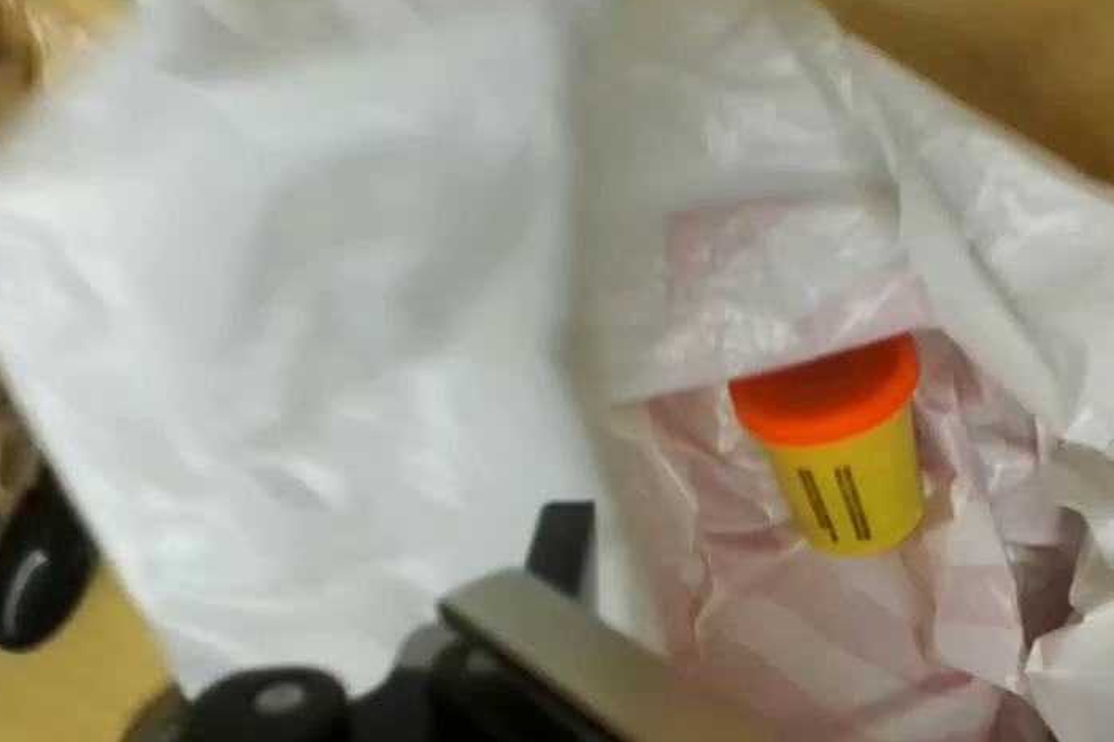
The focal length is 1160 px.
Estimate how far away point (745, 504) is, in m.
0.354
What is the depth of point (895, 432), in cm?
30.5
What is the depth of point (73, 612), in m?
0.399
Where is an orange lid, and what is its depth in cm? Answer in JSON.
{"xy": [832, 400], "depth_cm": 30.0}
